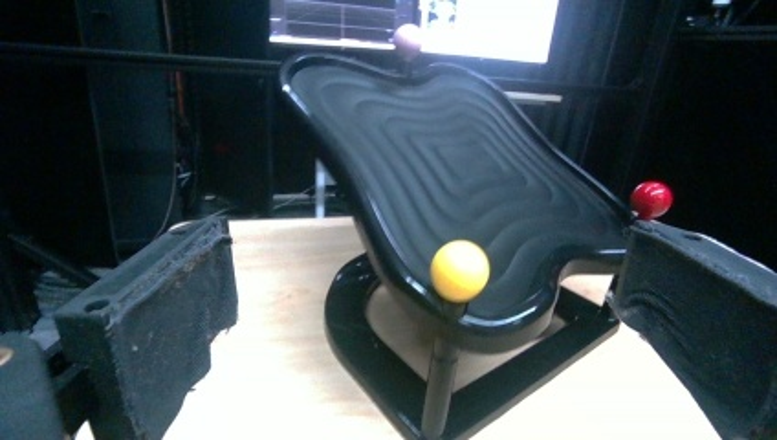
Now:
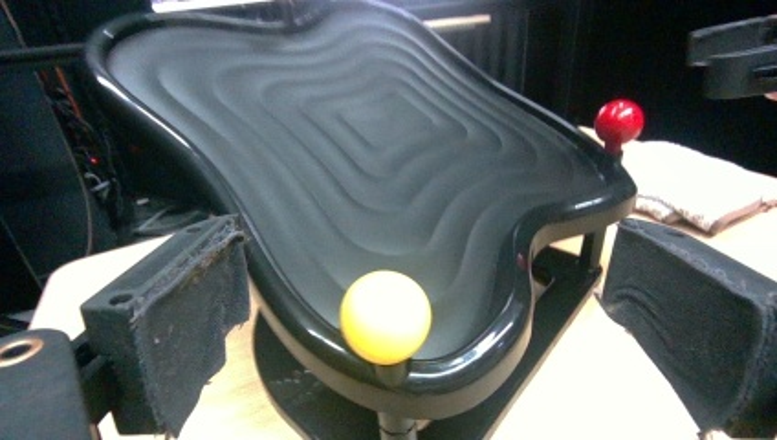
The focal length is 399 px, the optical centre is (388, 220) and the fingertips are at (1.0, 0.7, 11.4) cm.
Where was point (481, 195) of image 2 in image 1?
[530, 227]
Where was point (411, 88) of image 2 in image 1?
[488, 141]
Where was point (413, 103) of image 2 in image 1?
[488, 151]
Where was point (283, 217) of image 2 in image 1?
[391, 207]
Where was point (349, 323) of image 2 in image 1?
[437, 268]
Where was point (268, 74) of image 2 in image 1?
[389, 110]
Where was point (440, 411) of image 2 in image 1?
[478, 347]
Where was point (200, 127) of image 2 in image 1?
[342, 137]
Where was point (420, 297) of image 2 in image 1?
[484, 262]
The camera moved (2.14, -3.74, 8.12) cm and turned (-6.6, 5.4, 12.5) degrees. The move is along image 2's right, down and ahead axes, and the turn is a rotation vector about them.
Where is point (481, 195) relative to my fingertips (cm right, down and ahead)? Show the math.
In image 1: (530, 227)
Lens distortion: small
Corrected for the turn = (530, 227) rotated by (6.6, -5.4, -12.5) degrees = (483, 155)
Disparity in y = 155 - 195 = -40 px
Pixels from centre = 155 - 220 = -65 px
Depth = (focal length * move down - pixels from centre * move ahead) / disparity = (399 * (-3.74) - (-65) * 8.12) / (-40) = (-1492.26 - (-527.8)) / (-40) = -964.46 / (-40) = 24.1 cm
Right of the camera = (x - centre x) * depth / focal length = (481 - 388) * 24.1 / 399 = 5.6 cm
Down from the camera = (y - centre y) * depth / focal length = (195 - 220) * 24.1 / 399 = -1.5 cm
Offset = (right, down, depth) - fingertips = (5.6, -1.5, 24.1) - (1.0, 0.7, 11.4) = (4.6, -2.2, 12.7) cm
Between the fingers? no
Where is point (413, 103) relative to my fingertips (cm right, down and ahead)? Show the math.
In image 1: (488, 151)
Lens distortion: small, but the point shifts too little to triangulate reliably
Depth ≈ 29.7 cm
Right of the camera = (x - centre x) * depth / focal length = (413 - 388) * 29.7 / 399 = 1.9 cm
Down from the camera = (y - centre y) * depth / focal length = (103 - 220) * 29.7 / 399 = -8.7 cm
Offset = (right, down, depth) - fingertips = (1.9, -8.7, 29.7) - (1.0, 0.7, 11.4) = (0.9, -9.4, 18.3) cm
Between the fingers? no
